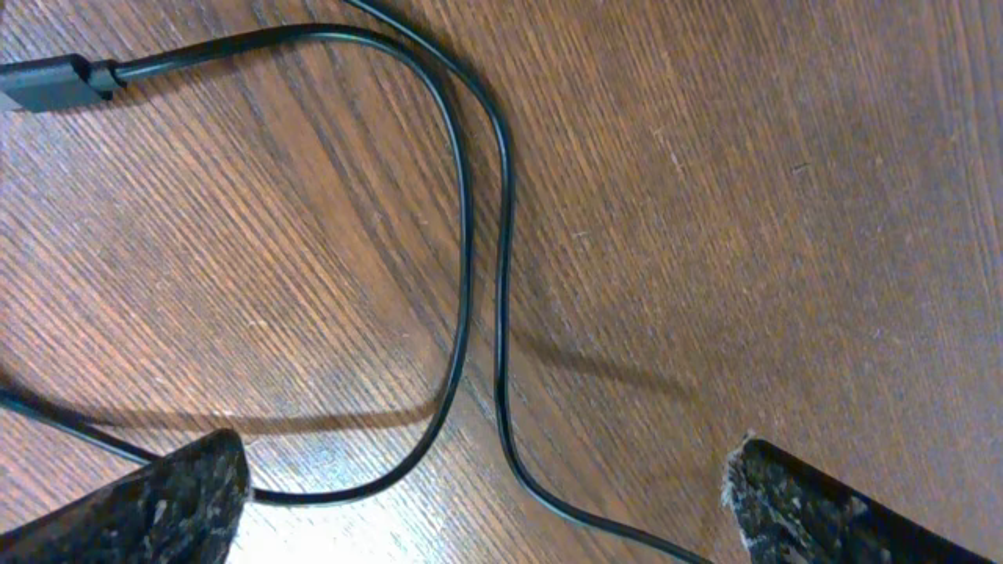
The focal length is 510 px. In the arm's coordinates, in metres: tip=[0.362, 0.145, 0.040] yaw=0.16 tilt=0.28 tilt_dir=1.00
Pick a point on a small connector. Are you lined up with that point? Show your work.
Small connector: pixel (57, 83)
Spot straight below the gripper: (465, 361)
Offset right in the picture ≈ -0.085 m
Offset up in the picture ≈ 0.070 m
Picture right, in the arm's axes = (cos(yaw), sin(yaw)) = (cos(0.16), sin(0.16)) = (0.987, 0.159)
Picture up, in the arm's axes = (-sin(yaw), cos(yaw)) = (-0.159, 0.987)
Move = offset right × picture right + offset up × picture up = -0.085 × (0.987, 0.159) + 0.070 × (-0.159, 0.987) = (-0.095, 0.056) m
New position = tip + move = (0.362, 0.145) + (-0.095, 0.056) = (0.267, 0.201) m
Distance to move = √((-0.095)² + 0.056²) = 0.110 m
Lined up (within 0.02 m)? 0.110 ≥ 0.02, so no
